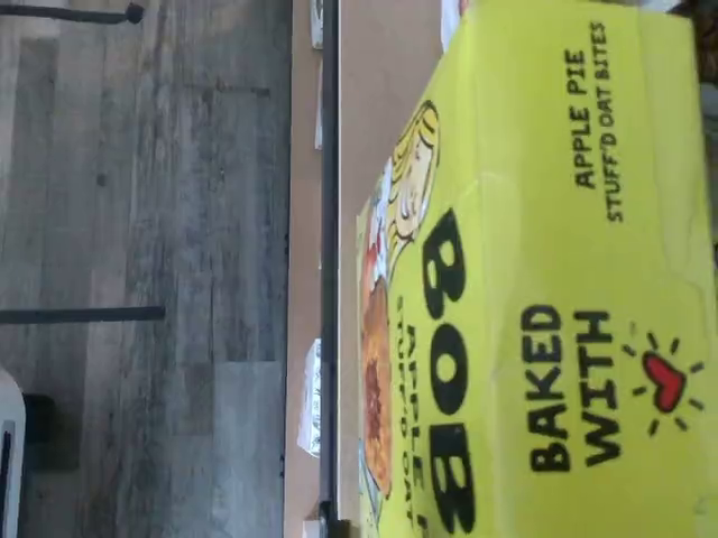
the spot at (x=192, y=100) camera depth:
105.3 centimeters.
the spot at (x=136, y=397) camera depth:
94.5 centimeters.
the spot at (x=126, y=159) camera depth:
101.6 centimeters.
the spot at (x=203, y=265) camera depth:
100.0 centimeters.
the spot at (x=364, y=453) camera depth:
24.2 centimeters.
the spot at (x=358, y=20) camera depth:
30.1 centimeters.
